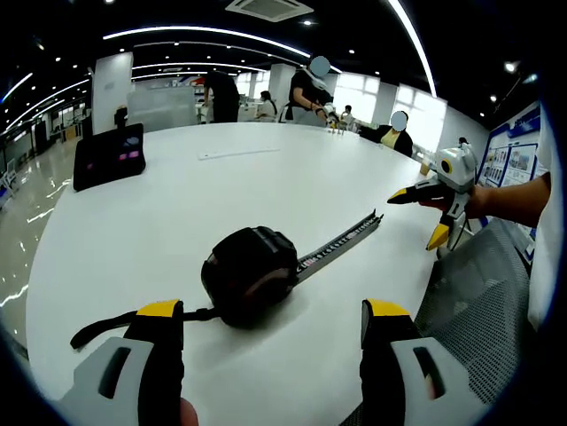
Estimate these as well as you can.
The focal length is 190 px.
Q1. Given 200 millimeters, is pixel (x=284, y=201) nearer the camera than that?
A1. no

Q2. Given 3000 millimeters, is pixel (x=354, y=107) nearer the camera than that?
A2. no

Q3. Given 2700 millimeters, is pixel (x=349, y=78) nearer the camera than that?
A3. no

Q4. Given 300 millimeters, is pixel (x=194, y=136) nearer the camera than that?
A4. no

